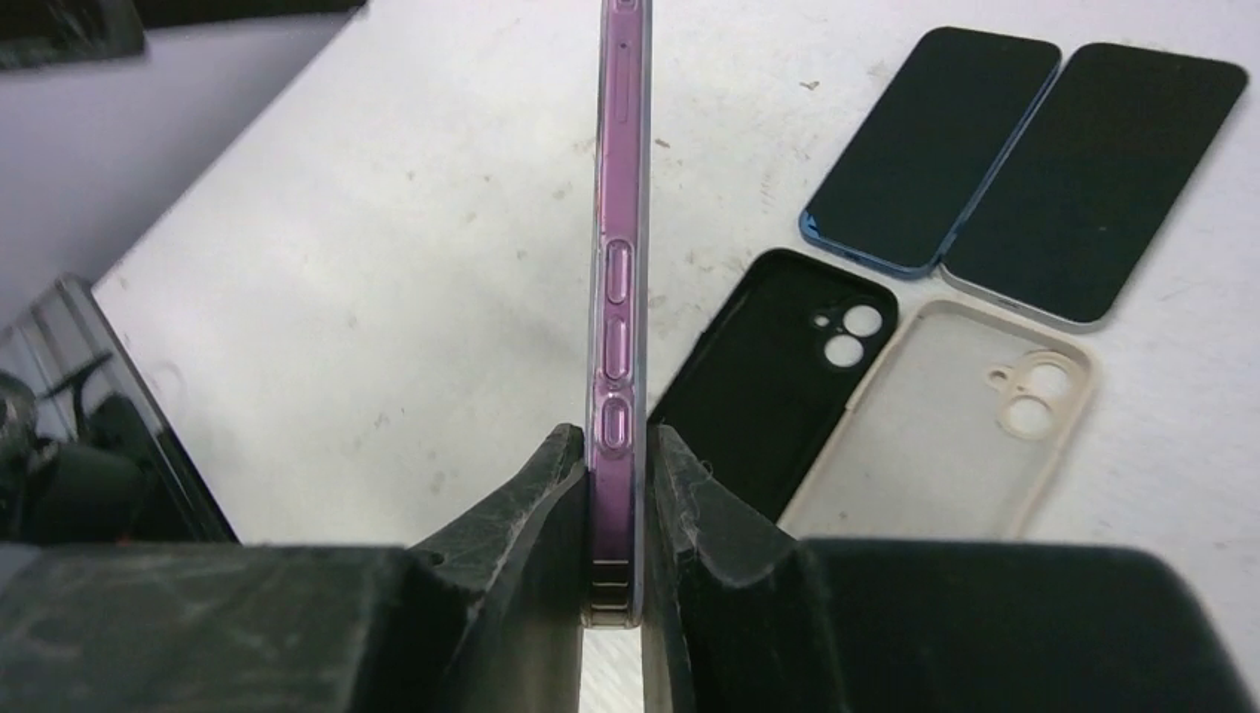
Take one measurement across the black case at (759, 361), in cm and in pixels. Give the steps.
Real size ~ 7.6 cm
Opposite edges: (707, 328), (841, 412)
Size in pixels = sqrt((841 - 707)**2 + (412 - 328)**2) = 158 px
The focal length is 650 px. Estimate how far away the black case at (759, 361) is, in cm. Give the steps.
Distance from the camera = focal length * real size / size in pixels = 650 * 7.6 / 158 = 31.3 cm
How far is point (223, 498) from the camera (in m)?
0.40
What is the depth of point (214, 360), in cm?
46.0
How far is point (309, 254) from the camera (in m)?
0.47
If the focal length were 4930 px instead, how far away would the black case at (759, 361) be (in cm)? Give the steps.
Distance from the camera = focal length * real size / size in pixels = 4930 * 7.6 / 158 = 237.1 cm
